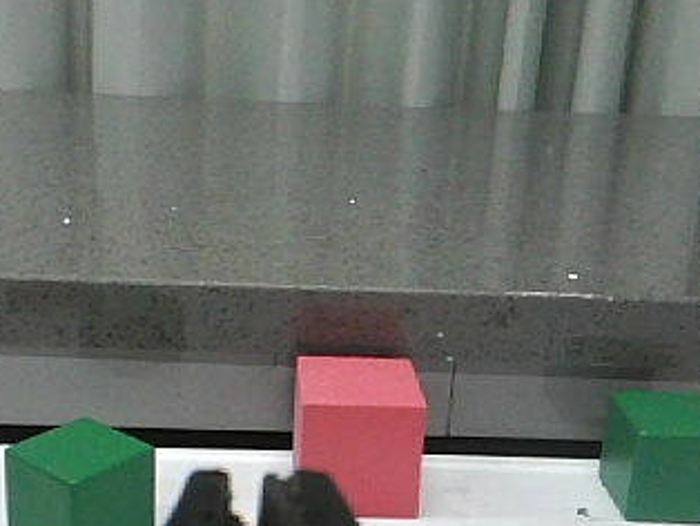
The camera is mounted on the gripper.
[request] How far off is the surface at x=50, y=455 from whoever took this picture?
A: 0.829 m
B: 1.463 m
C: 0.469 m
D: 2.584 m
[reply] C
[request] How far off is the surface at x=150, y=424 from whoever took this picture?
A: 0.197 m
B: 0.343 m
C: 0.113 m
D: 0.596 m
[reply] D
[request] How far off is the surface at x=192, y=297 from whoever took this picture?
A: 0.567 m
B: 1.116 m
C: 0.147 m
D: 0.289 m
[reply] A
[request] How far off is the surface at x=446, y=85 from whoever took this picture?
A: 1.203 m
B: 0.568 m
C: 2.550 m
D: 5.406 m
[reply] A
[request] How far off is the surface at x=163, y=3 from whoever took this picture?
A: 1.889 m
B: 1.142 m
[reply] B
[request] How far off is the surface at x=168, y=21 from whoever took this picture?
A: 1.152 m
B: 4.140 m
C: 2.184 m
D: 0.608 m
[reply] A
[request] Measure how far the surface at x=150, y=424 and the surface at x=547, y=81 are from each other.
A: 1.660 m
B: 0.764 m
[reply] B
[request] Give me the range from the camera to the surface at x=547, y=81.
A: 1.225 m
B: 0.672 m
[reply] A
